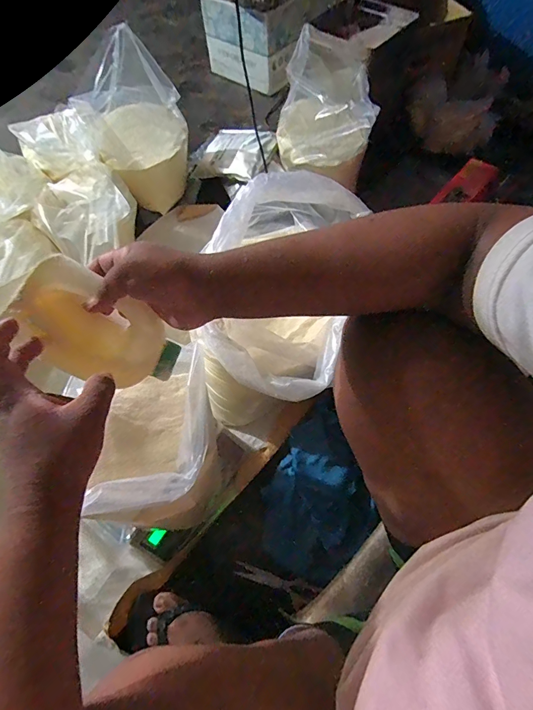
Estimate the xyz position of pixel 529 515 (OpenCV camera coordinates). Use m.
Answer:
(0.183, 0.111, 0.258)

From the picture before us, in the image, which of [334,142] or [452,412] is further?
[334,142]

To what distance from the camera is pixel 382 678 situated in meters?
0.27

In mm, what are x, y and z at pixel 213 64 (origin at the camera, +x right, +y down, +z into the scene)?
(-203, -1122, 1434)

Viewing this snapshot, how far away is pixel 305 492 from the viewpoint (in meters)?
0.75

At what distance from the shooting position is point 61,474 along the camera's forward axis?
282 millimetres

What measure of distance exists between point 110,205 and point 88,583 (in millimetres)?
813

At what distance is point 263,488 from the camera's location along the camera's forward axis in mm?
769

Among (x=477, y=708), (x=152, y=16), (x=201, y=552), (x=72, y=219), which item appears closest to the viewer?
(x=477, y=708)

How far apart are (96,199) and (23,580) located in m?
0.89

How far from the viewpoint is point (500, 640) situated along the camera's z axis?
0.23 m

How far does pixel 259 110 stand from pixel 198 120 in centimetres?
23.0

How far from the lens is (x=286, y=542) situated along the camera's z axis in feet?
2.36

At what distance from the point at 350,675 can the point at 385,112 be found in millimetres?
1394

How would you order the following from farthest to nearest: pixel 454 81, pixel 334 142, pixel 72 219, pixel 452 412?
pixel 454 81 → pixel 334 142 → pixel 72 219 → pixel 452 412

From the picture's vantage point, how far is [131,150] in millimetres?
1045

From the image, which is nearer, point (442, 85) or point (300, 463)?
point (300, 463)

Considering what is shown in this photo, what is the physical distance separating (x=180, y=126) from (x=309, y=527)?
1.09 metres

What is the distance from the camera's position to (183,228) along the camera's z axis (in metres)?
1.14

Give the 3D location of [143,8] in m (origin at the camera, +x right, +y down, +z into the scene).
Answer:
(-0.573, -1.611, 1.728)

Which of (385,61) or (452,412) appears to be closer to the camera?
(452,412)

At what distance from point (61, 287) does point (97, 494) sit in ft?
0.91

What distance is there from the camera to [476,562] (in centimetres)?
28.7
